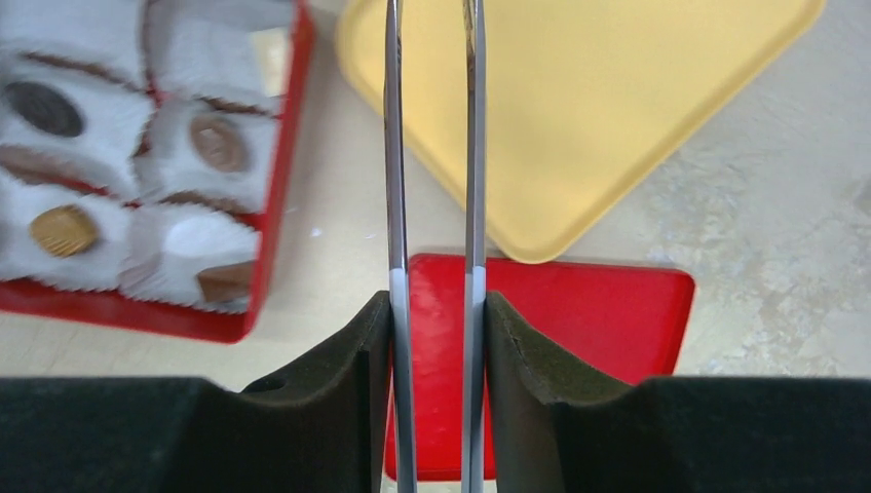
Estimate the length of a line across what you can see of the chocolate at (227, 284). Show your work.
Actual size ~ 2.3 cm
Edges: (224, 266), (230, 300)
Apparent size = sqrt((230 - 224)**2 + (300 - 266)**2) = 35 px
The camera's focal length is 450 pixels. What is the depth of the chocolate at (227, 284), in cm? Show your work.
Depth = focal length * actual size / apparent size = 450 * 2.3 / 35 = 29.6 cm
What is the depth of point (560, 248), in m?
0.34
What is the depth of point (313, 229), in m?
0.31
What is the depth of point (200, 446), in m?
0.03
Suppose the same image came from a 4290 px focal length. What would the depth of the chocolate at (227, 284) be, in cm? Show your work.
Depth = focal length * actual size / apparent size = 4290 * 2.3 / 35 = 281.9 cm
